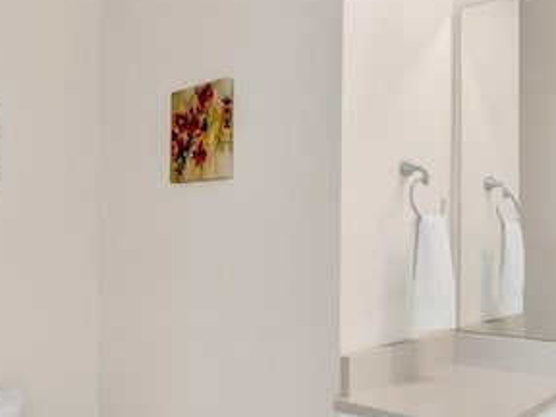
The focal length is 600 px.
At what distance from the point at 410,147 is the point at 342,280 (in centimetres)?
51

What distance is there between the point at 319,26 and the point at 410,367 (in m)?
1.03

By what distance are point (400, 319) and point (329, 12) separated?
0.92m

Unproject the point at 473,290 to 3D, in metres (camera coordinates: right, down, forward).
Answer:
(0.67, 0.28, 1.93)

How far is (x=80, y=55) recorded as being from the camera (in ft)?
8.63

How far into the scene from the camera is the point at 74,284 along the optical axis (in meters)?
2.57

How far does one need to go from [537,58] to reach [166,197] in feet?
4.51

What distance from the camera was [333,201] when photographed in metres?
1.64

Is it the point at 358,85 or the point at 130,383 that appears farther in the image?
the point at 130,383

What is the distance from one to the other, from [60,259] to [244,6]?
49.0 inches

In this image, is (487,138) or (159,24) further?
(159,24)

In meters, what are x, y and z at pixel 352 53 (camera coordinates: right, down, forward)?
(0.22, -0.43, 1.69)

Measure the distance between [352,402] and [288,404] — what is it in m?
0.28

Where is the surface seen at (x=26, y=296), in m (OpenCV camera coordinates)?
(-0.92, 0.34, 2.44)

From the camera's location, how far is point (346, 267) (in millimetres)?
1633

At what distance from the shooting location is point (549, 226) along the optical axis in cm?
175

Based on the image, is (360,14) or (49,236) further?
(49,236)

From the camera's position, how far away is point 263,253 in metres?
1.86

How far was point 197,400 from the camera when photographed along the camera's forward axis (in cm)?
209

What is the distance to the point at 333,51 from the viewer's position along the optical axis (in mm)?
1683

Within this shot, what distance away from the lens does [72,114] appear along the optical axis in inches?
102
